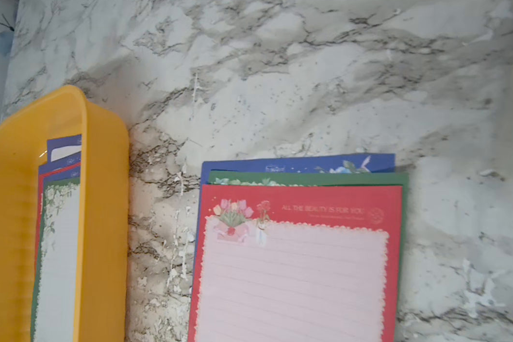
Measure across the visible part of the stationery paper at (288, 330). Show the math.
Real span: about 17.0 cm
Endpoints: (189, 324), (393, 338)
Span in the image = sqrt((393 - 189)^2 + (338 - 324)^2) = 204 px
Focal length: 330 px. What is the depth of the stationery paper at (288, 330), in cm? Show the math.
Distance = focal length * real span / span in the image = 330 * 17.0 / 204 = 27.5 cm
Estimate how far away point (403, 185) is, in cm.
21.6
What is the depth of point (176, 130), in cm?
35.2
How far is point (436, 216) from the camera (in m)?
0.207
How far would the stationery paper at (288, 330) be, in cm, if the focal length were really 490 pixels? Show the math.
Distance = focal length * real span / span in the image = 490 * 17.0 / 204 = 40.8 cm
